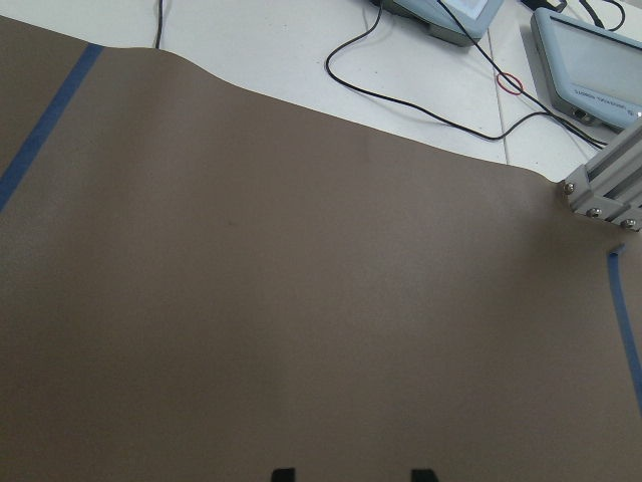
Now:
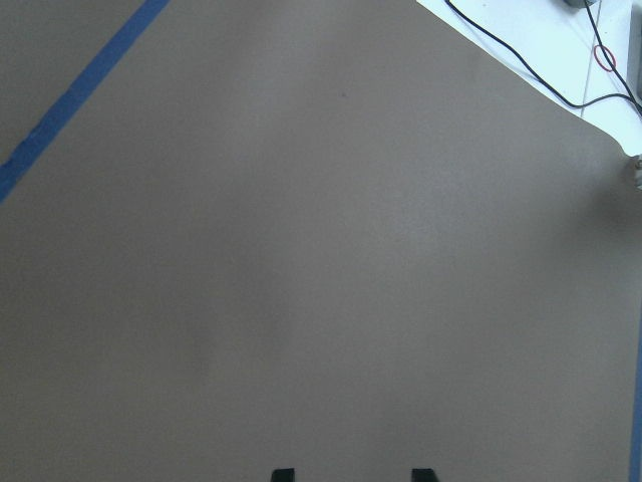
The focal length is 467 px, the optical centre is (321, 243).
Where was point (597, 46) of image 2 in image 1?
[498, 75]
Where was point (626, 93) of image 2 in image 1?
[542, 110]
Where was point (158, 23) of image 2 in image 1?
[3, 216]
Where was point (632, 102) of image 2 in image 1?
[551, 116]
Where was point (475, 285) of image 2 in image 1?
[430, 386]
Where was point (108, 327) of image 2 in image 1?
out of view
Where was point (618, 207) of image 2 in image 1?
[562, 239]
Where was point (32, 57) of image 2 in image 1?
out of view
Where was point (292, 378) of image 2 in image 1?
out of view
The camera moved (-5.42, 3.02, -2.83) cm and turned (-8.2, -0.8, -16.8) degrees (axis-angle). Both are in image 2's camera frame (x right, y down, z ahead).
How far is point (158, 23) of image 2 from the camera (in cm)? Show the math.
Match in image 1: (3, 216)
Lens distortion: small
With the camera's turn undone = (3, 216) rotated by (8.2, 0.8, 16.8) degrees = (34, 56)
Disparity in x = 34 − 158 = -124 px
Pixels from centre = 34 − 321 = -287 px
Depth = (focal length × move right − pixels from centre × move ahead) ÷ disparity = (467 × (-5.42) − (-287) × (-2.83)) ÷ (-124) = (-2531.14 − 812.21) ÷ (-124) = -3343.35 ÷ (-124) = 27.0 cm
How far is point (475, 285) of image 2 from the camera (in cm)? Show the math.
Match in image 1: (430, 386)
Lens distortion: small
With the camera's turn undone = (430, 386) rotated by (8.2, 0.8, 16.8) degrees = (398, 342)
Disparity in x = 398 − 475 = -77 px
Pixels from centre = 398 − 321 = 77 px
Depth = (focal length × move right − pixels from centre × move ahead) ÷ disparity = (467 × (-5.42) − 77 × (-2.83)) ÷ (-77) = (-2531.14 − (-217.91)) ÷ (-77) = -2313.23 ÷ (-77) = 30.0 cm
